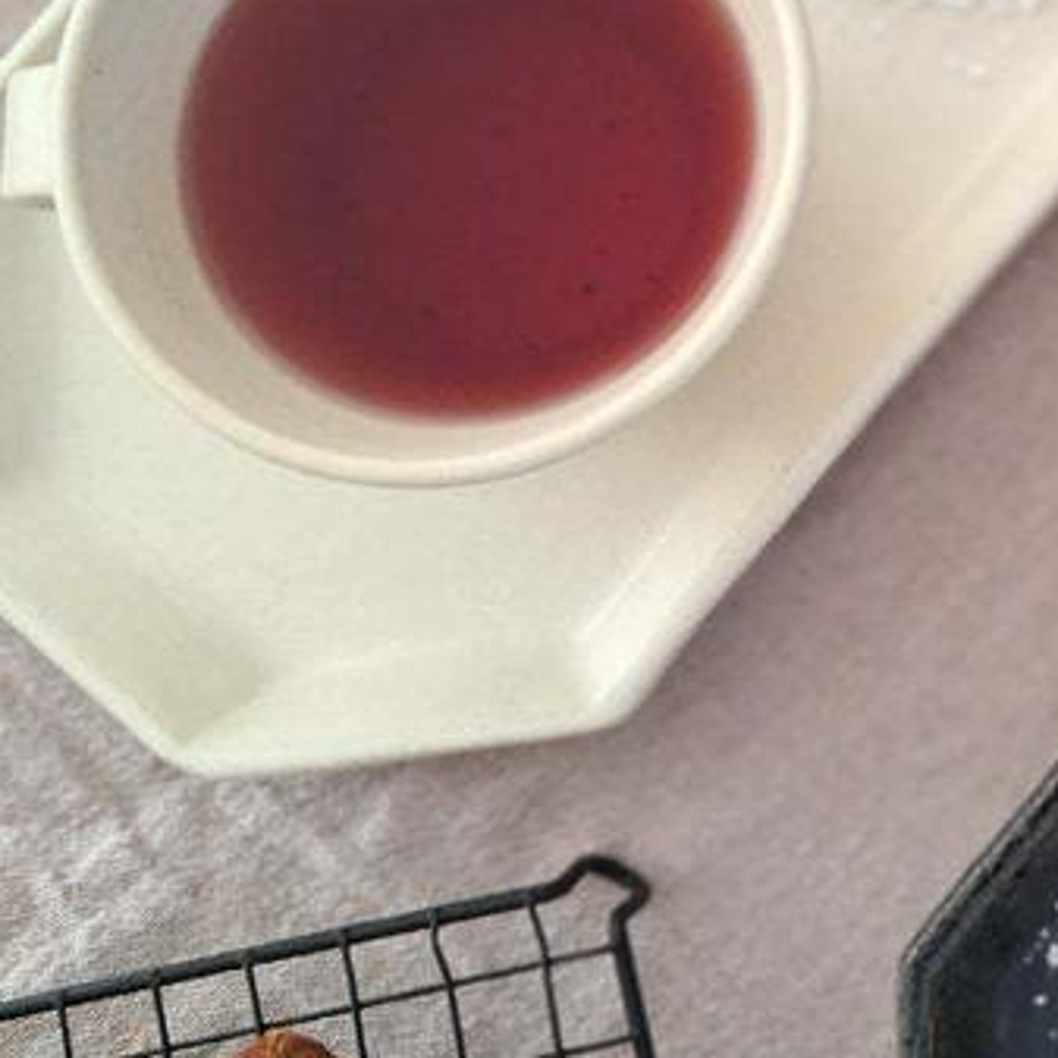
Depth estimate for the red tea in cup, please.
0.448 meters
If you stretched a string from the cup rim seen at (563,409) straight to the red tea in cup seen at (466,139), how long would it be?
0.040 meters
